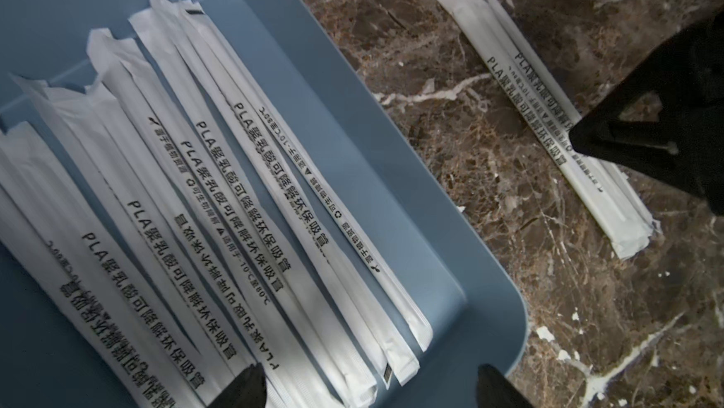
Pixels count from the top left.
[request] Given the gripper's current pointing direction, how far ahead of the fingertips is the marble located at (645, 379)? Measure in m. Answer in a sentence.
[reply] Moving straight along its axis, the tool tip reaches the level of the marble located at (645, 379) after 0.071 m.
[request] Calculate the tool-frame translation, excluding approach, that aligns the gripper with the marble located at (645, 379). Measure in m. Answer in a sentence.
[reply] The in-plane displacement from the gripper axis to the marble located at (645, 379) amounts to 0.208 m to the right and 0.103 m down.
